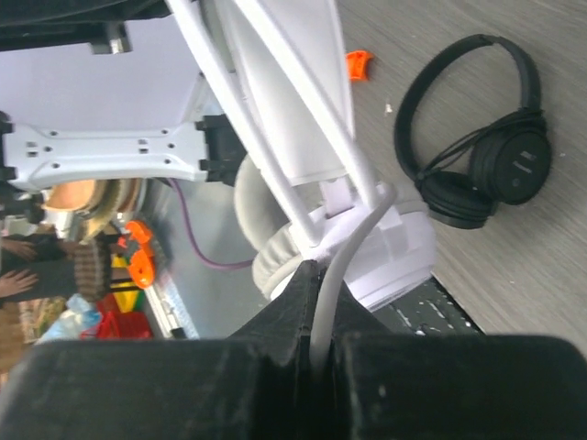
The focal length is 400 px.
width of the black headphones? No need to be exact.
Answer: The width of the black headphones is 145 mm.
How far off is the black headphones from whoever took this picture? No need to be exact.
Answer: From the viewpoint of this photo, the black headphones is 330 mm away.
